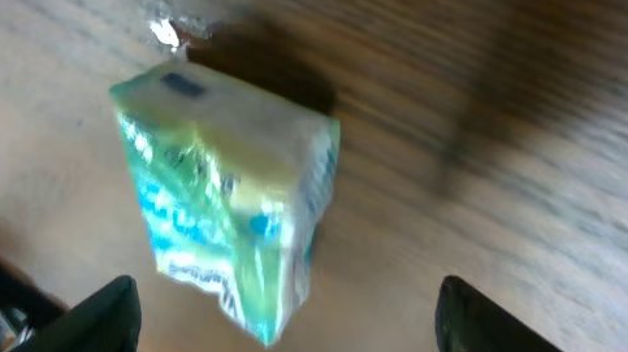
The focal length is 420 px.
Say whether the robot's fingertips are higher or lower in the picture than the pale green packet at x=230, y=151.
Lower
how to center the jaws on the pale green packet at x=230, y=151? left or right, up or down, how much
Left 1.0 cm; up 3.5 cm
